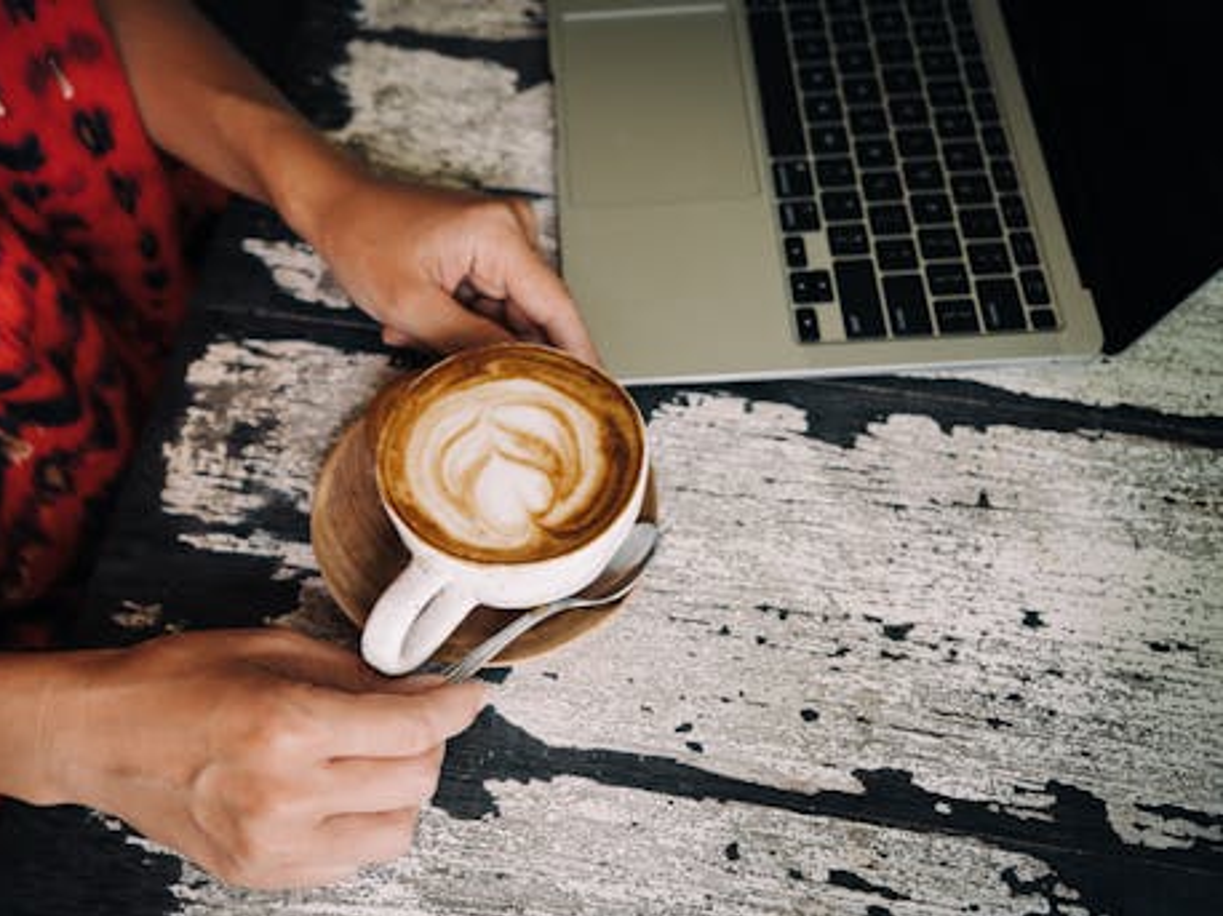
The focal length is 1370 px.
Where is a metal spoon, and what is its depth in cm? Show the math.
Position in the image: (588, 596)
Edge pixels: (447, 679), (658, 540)
Size in the image = sqrt((658 - 447)**2 + (679 - 540)**2) = 253 px
Real size ~ 10.1 cm
Depth = focal length * real size / size in the image = 1370 * 10.1 / 253 = 54.7 cm
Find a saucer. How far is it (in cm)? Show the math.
Position in the image: (385, 556)
Edge pixels: (316, 490), (567, 642)
Size in the image = sqrt((567 - 316)**2 + (642 - 490)**2) = 293 px
Real size ~ 11.9 cm
Depth = focal length * real size / size in the image = 1370 * 11.9 / 293 = 55.6 cm
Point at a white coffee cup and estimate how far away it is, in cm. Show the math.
Position in the image: (500, 490)
Edge pixels: (372, 663), (591, 367)
Size in the image = sqrt((591 - 372)**2 + (663 - 367)**2) = 368 px
Real size ~ 13.9 cm
Depth = focal length * real size / size in the image = 1370 * 13.9 / 368 = 51.7 cm
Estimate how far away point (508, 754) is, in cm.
53.8
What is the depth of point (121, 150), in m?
0.660
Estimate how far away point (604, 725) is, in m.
0.543
